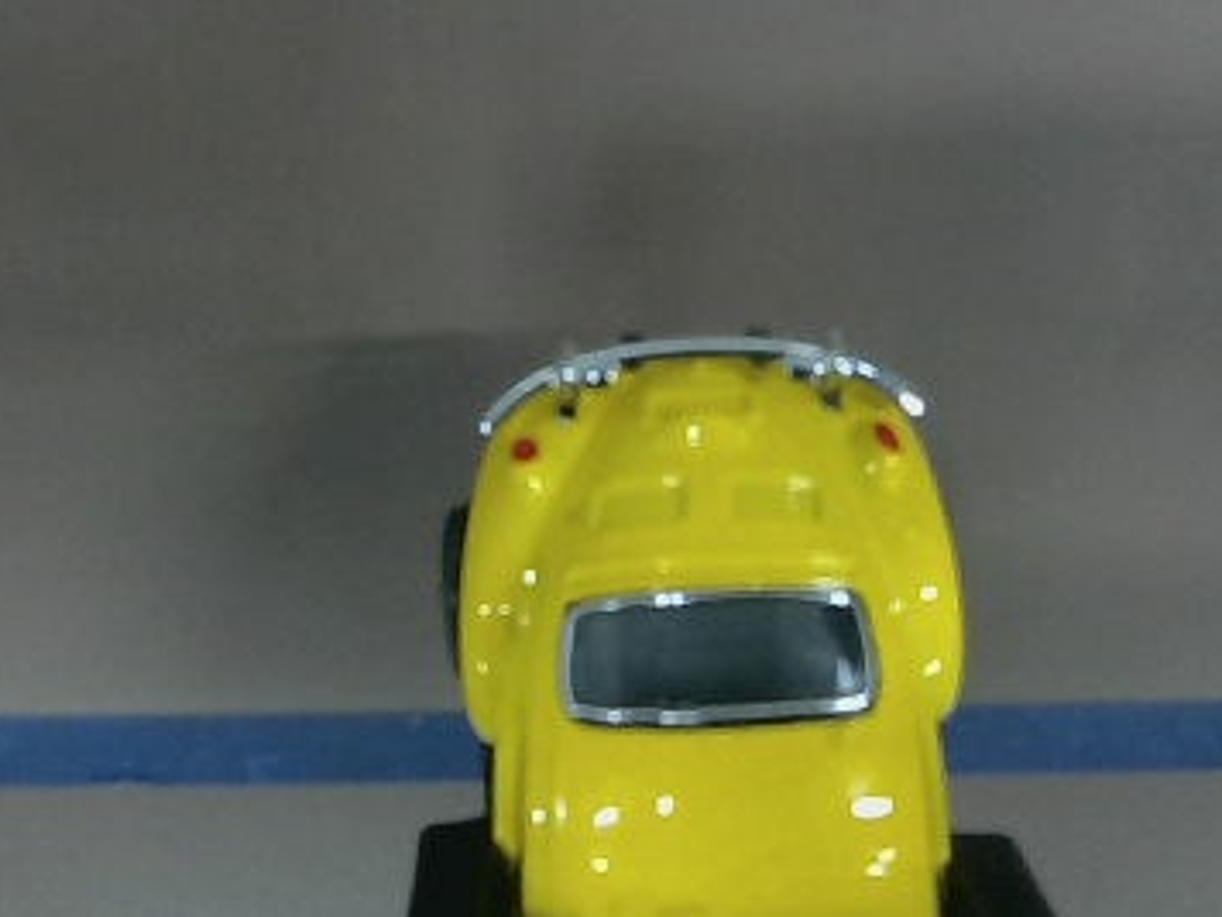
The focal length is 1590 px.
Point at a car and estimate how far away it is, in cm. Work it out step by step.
Position in the image: (705, 589)
Opposite edges: (490, 757), (943, 754)
Size in pixels = sqrt((943 - 490)^2 + (757 - 754)^2) = 453 px
Actual size: about 3.9 cm
Depth = focal length * actual size / size in pixels = 1590 * 3.9 / 453 = 13.7 cm
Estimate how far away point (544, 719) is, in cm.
13.4
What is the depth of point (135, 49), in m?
0.174
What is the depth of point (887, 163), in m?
0.178
